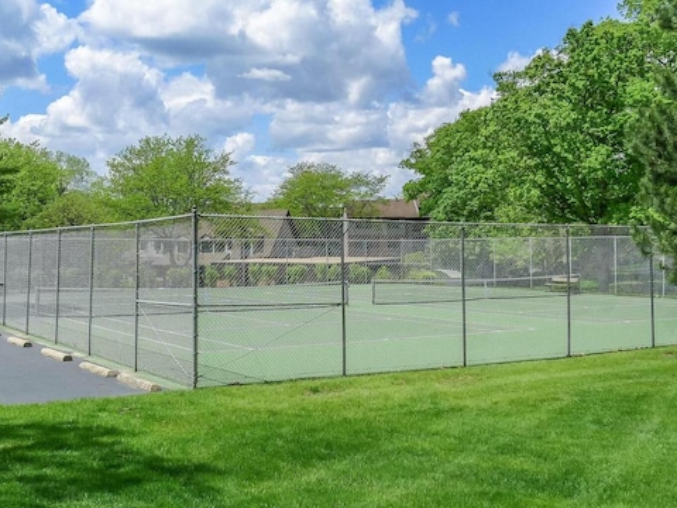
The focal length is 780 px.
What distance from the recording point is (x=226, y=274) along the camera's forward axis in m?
17.3

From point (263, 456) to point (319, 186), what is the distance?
193 ft

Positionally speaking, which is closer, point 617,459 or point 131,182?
point 617,459

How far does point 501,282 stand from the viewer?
28819 millimetres

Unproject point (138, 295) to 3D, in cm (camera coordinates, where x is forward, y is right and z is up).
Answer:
(1214, -310, -65)

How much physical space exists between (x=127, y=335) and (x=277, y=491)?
11.9 meters

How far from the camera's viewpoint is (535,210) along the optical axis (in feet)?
110

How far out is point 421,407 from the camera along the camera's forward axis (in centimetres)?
933

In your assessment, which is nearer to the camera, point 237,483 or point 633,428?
point 237,483

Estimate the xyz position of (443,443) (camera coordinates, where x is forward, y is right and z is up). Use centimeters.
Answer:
(765, 104, -188)

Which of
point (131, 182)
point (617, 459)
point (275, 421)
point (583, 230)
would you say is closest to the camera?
point (617, 459)

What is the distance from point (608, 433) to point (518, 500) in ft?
8.44

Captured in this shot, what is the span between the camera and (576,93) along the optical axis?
2965 centimetres

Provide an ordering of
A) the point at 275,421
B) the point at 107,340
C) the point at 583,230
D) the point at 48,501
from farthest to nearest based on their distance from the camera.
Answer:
the point at 583,230
the point at 107,340
the point at 275,421
the point at 48,501

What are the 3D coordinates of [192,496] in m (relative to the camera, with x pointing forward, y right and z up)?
(6.04, -1.13, -1.87)

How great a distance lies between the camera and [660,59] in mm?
29031

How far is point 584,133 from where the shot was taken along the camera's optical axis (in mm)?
29193

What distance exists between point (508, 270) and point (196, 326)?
61.1 feet

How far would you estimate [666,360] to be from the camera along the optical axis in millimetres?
12876

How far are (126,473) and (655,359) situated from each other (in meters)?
9.66

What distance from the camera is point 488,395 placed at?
10002mm

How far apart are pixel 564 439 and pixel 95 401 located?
557 centimetres

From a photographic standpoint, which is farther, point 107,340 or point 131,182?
point 131,182
